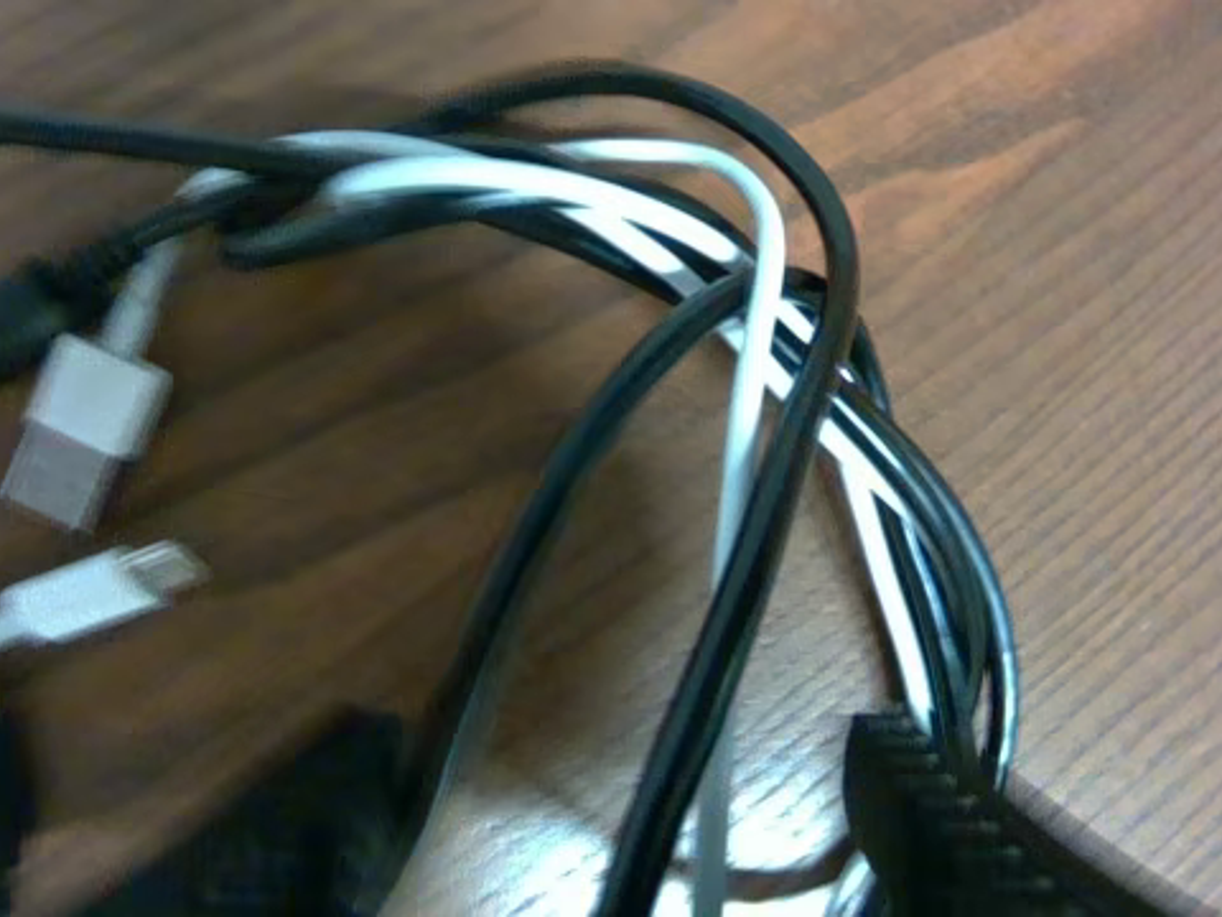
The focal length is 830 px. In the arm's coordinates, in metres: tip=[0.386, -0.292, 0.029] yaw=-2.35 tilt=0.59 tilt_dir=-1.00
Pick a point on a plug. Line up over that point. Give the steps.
Plug: pixel (103, 390)
Going straight down, the gripper lands at: (587, 701)
Offset right in the picture: about -0.072 m
Offset up in the picture: about 0.046 m
Picture right, in the arm's axes = (cos(yaw), sin(yaw)) = (cos(-2.35), sin(-2.35)) = (-0.703, -0.711)
Picture up, in the arm's axes = (-sin(yaw), cos(yaw)) = (0.711, -0.703)
Move = offset right * picture right + offset up * picture up = -0.072 * (-0.703, -0.711) + 0.046 * (0.711, -0.703) = (0.083, 0.019) m
New position = tip + move = (0.386, -0.292) + (0.083, 0.019) = (0.469, -0.273) m
Length of the move = sqrt(0.083^2 + 0.019^2) = 0.085 m
Already lined up (within 0.02 m)? 0.085 >= 0.02, so no
